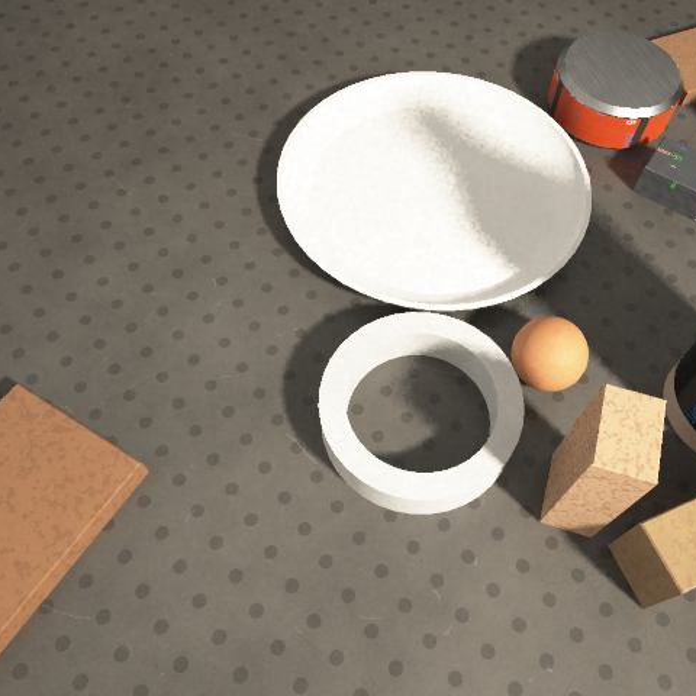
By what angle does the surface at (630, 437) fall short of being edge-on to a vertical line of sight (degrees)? 90
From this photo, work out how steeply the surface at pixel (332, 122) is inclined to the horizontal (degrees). 34
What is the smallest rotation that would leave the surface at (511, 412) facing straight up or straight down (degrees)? 0
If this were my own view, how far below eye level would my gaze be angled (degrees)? 61
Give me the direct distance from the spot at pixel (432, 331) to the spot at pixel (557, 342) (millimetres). 64
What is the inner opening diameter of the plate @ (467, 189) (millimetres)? 187
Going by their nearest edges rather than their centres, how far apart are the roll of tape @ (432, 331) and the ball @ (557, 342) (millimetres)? 3
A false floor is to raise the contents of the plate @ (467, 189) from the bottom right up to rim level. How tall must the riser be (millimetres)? 14
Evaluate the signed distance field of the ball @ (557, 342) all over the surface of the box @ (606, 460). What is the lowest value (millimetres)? 29
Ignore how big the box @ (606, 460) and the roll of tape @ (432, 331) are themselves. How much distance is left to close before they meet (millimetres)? 21
